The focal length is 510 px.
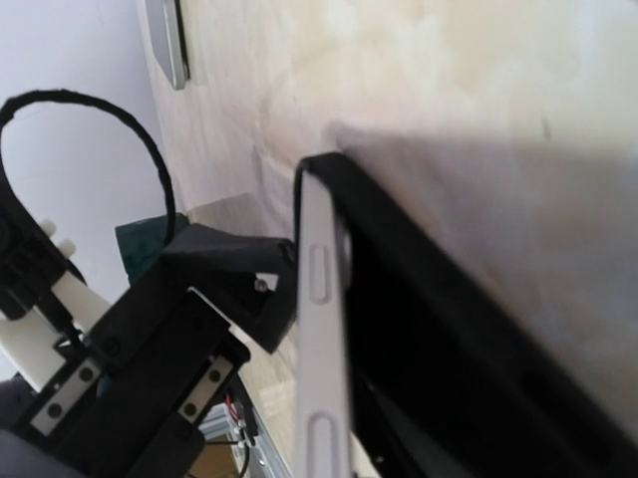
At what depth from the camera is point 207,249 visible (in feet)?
0.633

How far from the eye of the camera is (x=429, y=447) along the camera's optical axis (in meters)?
0.120

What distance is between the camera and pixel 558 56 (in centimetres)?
6.4

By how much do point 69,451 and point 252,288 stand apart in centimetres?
10.0

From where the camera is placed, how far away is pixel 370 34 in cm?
10.8

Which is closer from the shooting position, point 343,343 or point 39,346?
point 343,343

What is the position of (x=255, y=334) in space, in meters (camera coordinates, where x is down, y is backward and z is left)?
(0.042, -0.220, 0.026)

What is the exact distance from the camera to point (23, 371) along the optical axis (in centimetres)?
19.2

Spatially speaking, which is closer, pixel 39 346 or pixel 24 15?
pixel 39 346

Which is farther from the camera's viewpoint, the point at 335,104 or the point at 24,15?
the point at 24,15

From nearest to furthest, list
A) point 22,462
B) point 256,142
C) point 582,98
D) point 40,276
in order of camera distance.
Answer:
point 582,98 → point 22,462 → point 40,276 → point 256,142

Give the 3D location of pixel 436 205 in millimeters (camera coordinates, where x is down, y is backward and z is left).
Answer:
(-7, -104, -25)

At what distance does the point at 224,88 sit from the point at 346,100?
0.137 metres

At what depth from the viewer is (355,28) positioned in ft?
0.372

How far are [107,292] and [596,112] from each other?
2.486ft

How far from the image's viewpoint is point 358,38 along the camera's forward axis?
11.4 cm

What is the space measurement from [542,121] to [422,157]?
0.116ft

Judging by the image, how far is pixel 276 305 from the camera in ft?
0.655

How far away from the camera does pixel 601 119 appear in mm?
60

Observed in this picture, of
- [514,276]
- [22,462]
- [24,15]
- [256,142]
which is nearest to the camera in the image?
[514,276]

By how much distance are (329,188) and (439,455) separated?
7.0 centimetres

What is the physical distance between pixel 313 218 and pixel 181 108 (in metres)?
0.335

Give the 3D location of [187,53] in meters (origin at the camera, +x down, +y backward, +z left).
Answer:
(-0.124, -0.322, 0.084)
